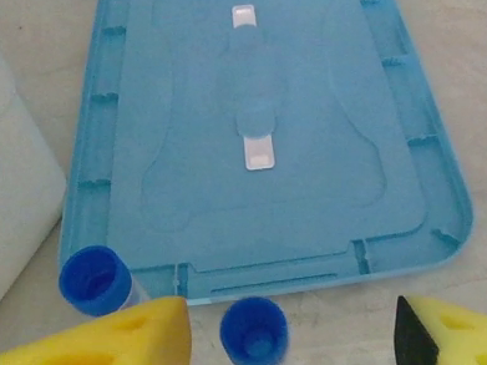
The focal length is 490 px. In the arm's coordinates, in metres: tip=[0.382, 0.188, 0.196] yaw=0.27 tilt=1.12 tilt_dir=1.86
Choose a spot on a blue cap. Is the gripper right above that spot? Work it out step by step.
Blue cap: pixel (254, 329)
Going straight down, the gripper lands at: (296, 351)
Gap right in the image ≈ -0.009 m
Gap up in the image ≈ 0.005 m
Image right, in the arm's axes = (cos(yaw), sin(yaw)) = (cos(0.27), sin(0.27)) = (0.964, 0.267)
Image up, in the arm's axes = (-sin(yaw), cos(yaw)) = (-0.267, 0.964)
Move = gap right × image right + gap up × image up = -0.009 × (0.964, 0.267) + 0.005 × (-0.267, 0.964) = (-0.010, 0.002) m
Goal = tip + move = (0.382, 0.188) + (-0.010, 0.002) = (0.372, 0.190) m
Distance to move = √((-0.010)² + 0.002²) = 0.010 m
Lined up (within 0.02 m)? 0.010 < 0.02, so yes
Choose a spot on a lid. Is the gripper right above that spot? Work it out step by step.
Lid: pixel (262, 145)
Going straight down, the gripper lands at: (296, 351)
Gap right in the image ≈ -0.025 m
Gap up in the image ≈ 0.171 m
Image right, in the arm's axes = (cos(yaw), sin(yaw)) = (cos(0.27), sin(0.27)) = (0.964, 0.267)
Image up, in the arm's axes = (-sin(yaw), cos(yaw)) = (-0.267, 0.964)
Move = gap right × image right + gap up × image up = -0.025 × (0.964, 0.267) + 0.171 × (-0.267, 0.964) = (-0.070, 0.158) m
Goal = tip + move = (0.382, 0.188) + (-0.070, 0.158) = (0.312, 0.346) m
Distance to move = √((-0.070)² + 0.158²) = 0.173 m
Lined up (within 0.02 m)? 0.173 ≥ 0.02, so no
